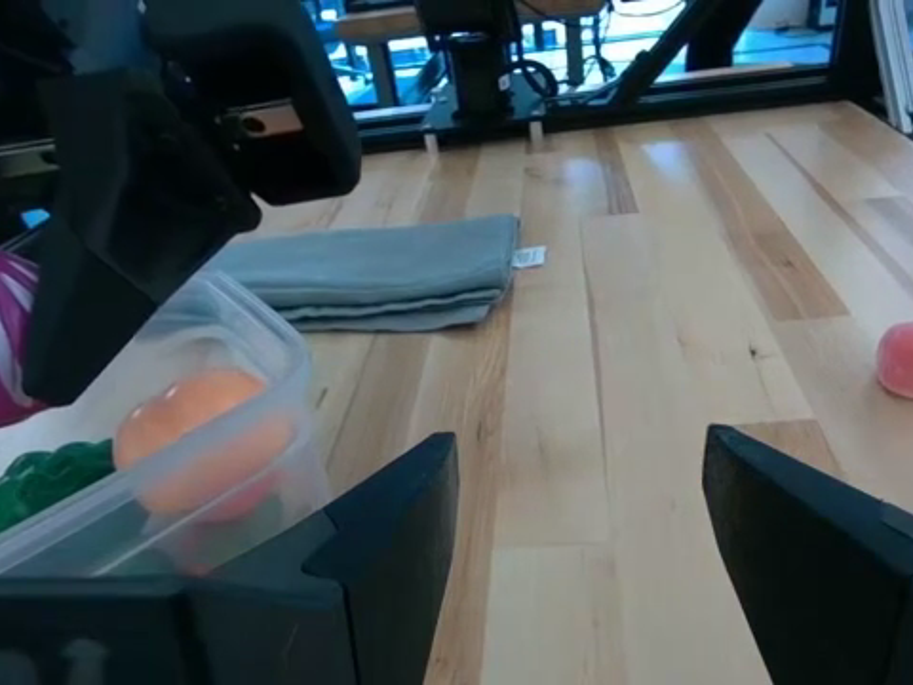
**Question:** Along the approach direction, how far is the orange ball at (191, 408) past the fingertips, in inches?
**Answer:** 3.2 in.

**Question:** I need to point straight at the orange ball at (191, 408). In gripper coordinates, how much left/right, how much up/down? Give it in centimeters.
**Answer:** 11.6 cm to the left, then 2.9 cm down.

